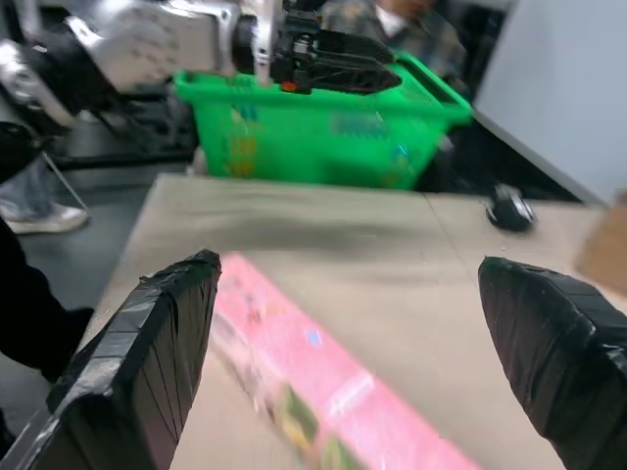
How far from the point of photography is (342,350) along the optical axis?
268 millimetres

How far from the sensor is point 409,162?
1.986 feet

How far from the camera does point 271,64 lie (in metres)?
0.31

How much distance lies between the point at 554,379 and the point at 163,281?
0.252 feet

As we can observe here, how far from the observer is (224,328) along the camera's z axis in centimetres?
29.5

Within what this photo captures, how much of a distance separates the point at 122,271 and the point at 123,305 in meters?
0.36

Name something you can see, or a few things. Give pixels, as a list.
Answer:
- green basket [323, 123]

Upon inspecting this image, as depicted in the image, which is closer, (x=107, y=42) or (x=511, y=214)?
(x=107, y=42)

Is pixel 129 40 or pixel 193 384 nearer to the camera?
pixel 193 384

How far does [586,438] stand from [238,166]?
0.55 m

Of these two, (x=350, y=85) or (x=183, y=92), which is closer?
(x=350, y=85)

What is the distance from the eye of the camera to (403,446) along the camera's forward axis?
218 millimetres

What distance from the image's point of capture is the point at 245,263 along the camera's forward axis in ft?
1.09

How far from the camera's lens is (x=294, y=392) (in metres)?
0.24

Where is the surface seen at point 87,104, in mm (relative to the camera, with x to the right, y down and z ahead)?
(-174, -105, 297)

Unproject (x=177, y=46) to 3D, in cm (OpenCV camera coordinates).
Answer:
(-10.4, -15.1, 29.9)

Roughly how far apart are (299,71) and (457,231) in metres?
0.32

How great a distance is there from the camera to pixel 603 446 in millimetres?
60
